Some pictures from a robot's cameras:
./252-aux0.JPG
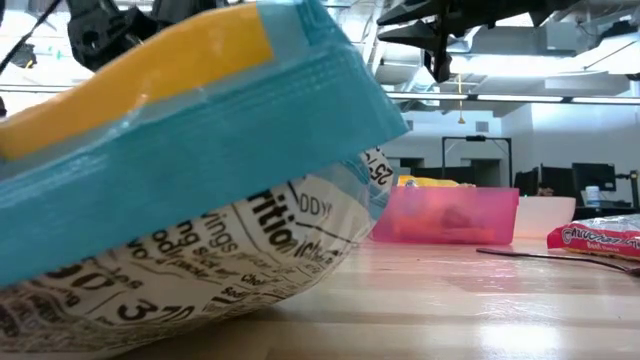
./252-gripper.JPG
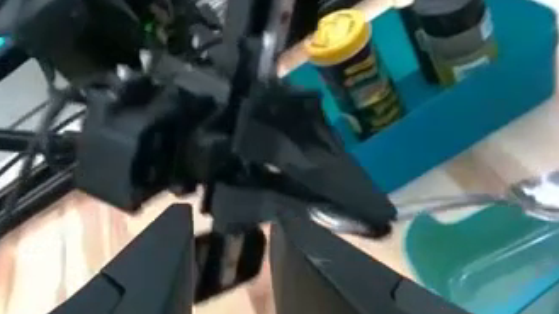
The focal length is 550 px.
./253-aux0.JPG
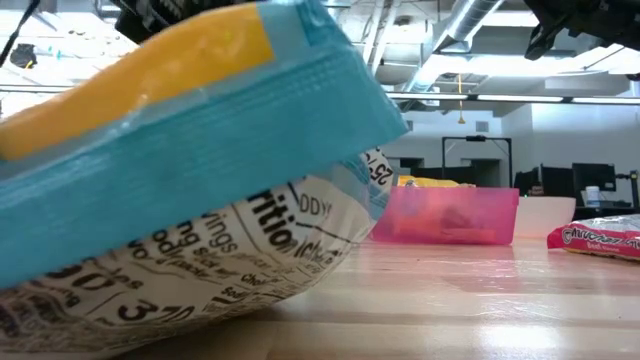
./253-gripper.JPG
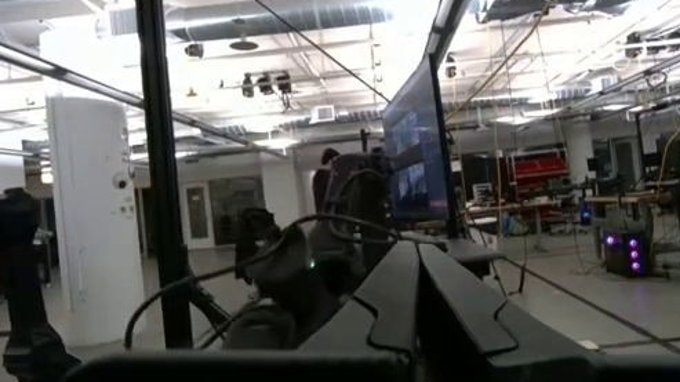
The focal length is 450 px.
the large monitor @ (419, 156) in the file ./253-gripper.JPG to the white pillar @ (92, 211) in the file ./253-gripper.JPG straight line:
333.6 centimeters
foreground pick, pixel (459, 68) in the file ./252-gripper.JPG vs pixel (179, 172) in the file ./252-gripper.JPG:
Pixel (179, 172) in the file ./252-gripper.JPG
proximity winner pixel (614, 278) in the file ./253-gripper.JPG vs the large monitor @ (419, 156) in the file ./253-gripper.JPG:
The large monitor @ (419, 156) in the file ./253-gripper.JPG
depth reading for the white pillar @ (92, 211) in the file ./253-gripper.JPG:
377.5 centimeters
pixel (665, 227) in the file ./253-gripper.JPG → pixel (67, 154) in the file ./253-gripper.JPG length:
585.5 centimeters
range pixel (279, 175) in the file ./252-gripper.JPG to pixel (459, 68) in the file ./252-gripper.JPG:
20.9 centimeters
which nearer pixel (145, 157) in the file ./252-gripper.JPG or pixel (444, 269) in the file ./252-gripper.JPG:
Pixel (145, 157) in the file ./252-gripper.JPG
